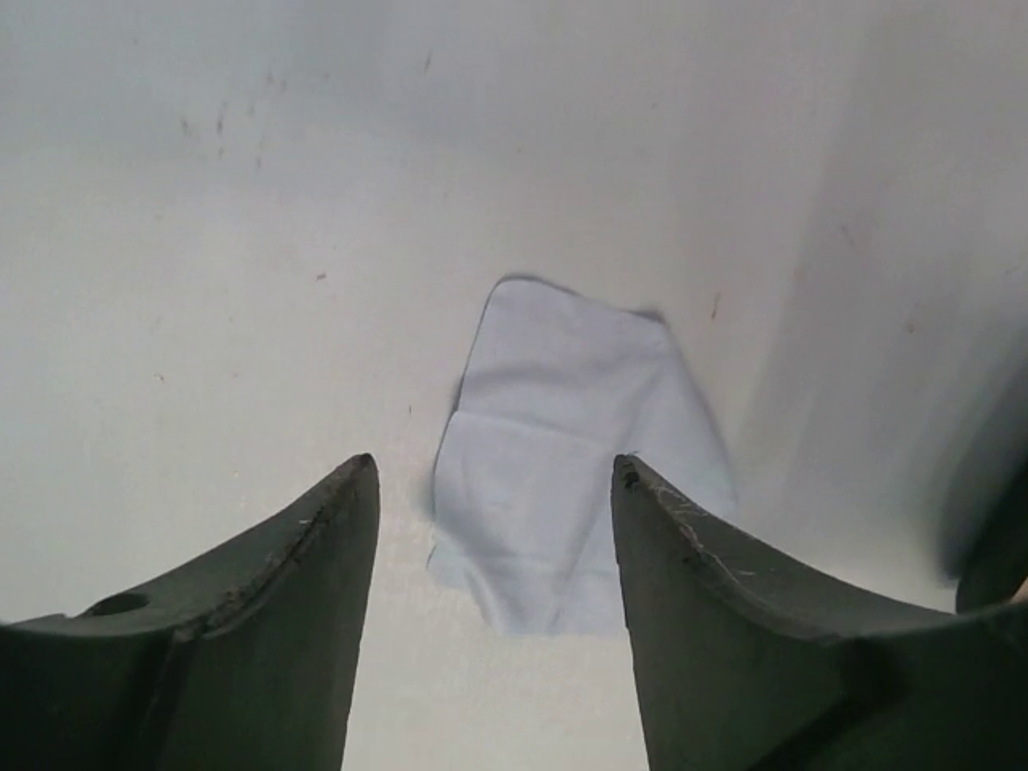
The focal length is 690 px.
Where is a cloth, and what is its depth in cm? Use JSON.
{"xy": [580, 397], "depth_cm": 26.9}
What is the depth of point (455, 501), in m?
0.27
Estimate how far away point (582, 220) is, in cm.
24.9
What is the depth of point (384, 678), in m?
0.28
